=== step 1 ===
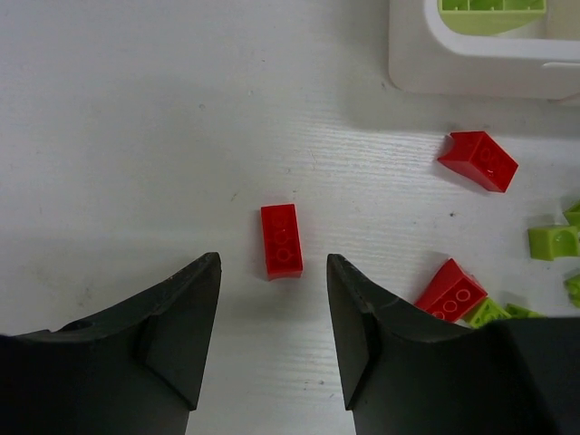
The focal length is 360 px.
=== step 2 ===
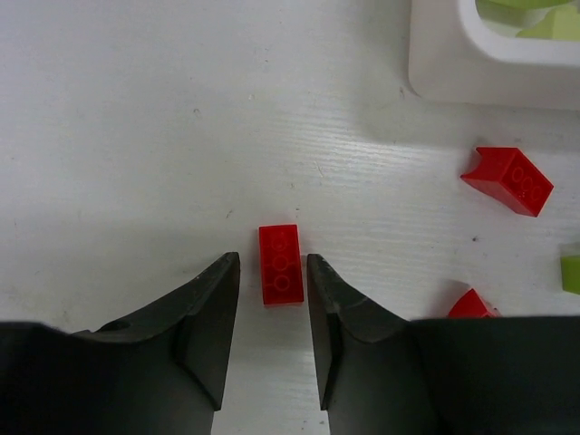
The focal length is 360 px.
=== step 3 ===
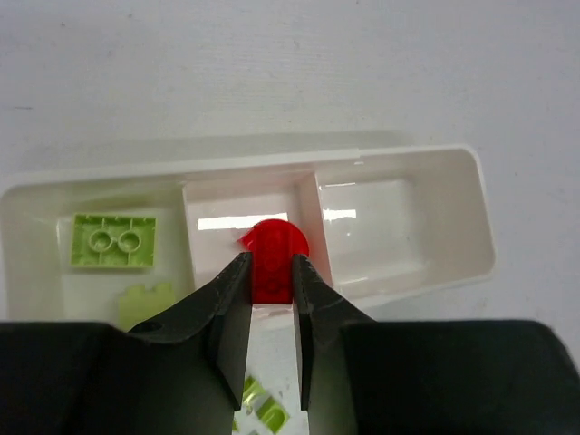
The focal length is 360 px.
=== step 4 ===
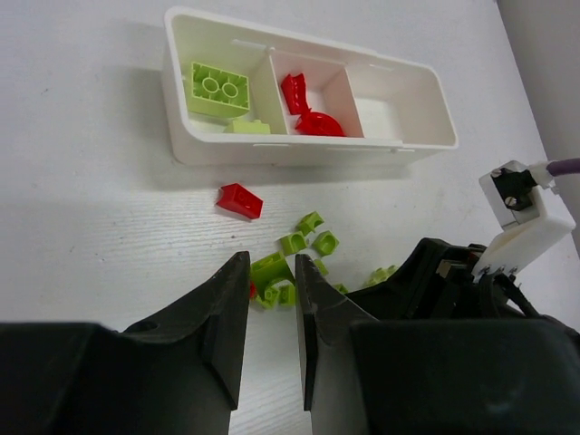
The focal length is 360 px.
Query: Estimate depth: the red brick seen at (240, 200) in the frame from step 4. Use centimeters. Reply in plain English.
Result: The distance from the camera to the red brick seen at (240, 200) in the frame from step 4 is 27.6 cm.
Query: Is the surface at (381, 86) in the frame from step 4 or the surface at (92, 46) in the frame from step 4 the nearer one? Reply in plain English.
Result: For the surface at (381, 86) in the frame from step 4 versus the surface at (92, 46) in the frame from step 4, closer to the camera is the surface at (92, 46) in the frame from step 4.
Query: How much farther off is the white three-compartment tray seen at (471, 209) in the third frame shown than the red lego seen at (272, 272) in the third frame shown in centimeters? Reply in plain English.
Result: The extra depth of the white three-compartment tray seen at (471, 209) in the third frame shown over the red lego seen at (272, 272) in the third frame shown is 12.0 cm.
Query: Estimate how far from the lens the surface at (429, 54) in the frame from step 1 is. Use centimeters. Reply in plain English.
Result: Measured from the camera, the surface at (429, 54) in the frame from step 1 is 12.6 cm away.
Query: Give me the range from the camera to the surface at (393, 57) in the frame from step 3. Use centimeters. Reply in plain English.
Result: Seen from the camera, the surface at (393, 57) in the frame from step 3 lies at a depth of 32.1 cm.
